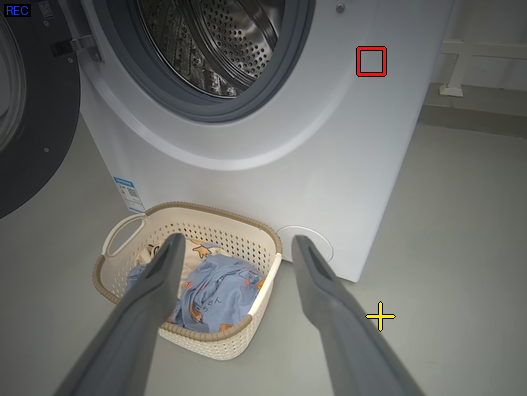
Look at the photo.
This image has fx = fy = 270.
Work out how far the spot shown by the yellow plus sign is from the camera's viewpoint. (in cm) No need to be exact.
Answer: Roughly 48 cm.
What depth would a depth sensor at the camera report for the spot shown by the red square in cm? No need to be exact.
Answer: Roughly 28 cm.
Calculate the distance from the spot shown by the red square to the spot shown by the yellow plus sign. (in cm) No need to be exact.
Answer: Roughly 40 cm.
